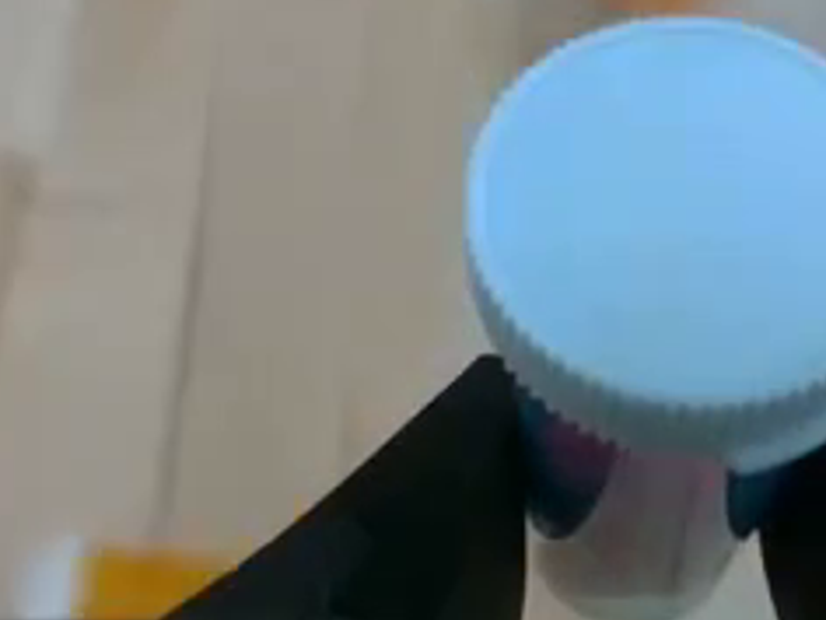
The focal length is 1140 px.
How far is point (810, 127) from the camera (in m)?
0.07
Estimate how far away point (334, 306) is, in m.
0.31
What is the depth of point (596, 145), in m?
0.06
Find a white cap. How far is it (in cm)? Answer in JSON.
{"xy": [694, 229], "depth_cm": 6.1}
